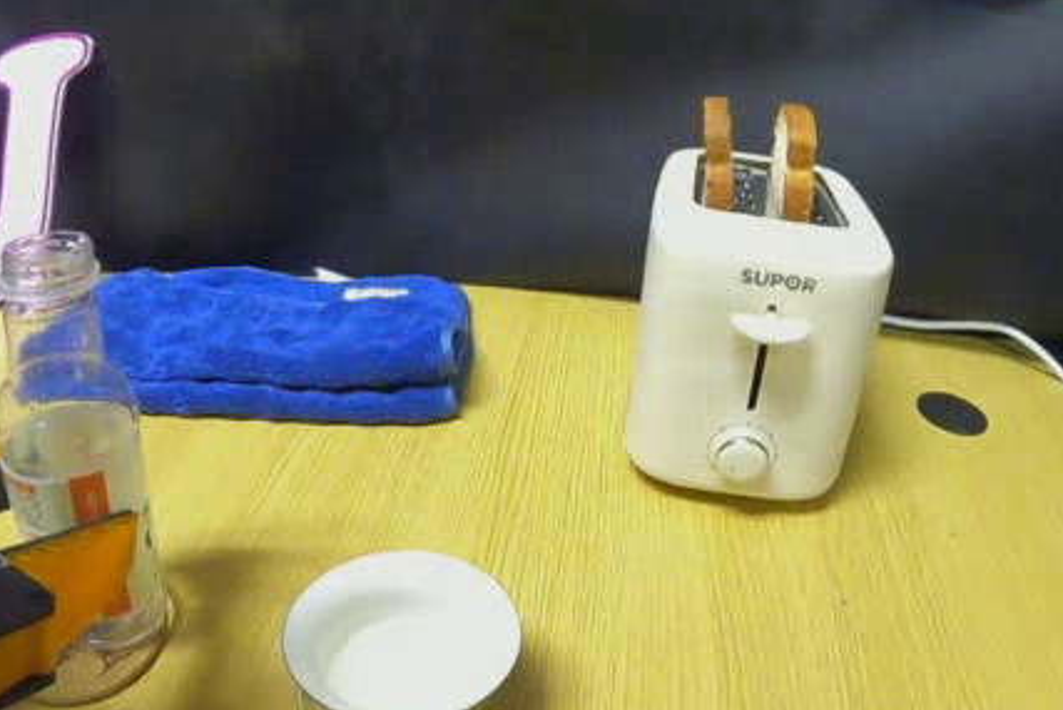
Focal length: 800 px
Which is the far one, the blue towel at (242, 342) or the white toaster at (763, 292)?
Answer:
blue towel
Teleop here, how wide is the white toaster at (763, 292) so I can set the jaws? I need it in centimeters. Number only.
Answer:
12.1
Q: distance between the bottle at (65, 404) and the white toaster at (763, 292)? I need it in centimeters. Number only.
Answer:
30.7
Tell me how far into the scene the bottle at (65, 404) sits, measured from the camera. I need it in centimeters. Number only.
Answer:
24.8
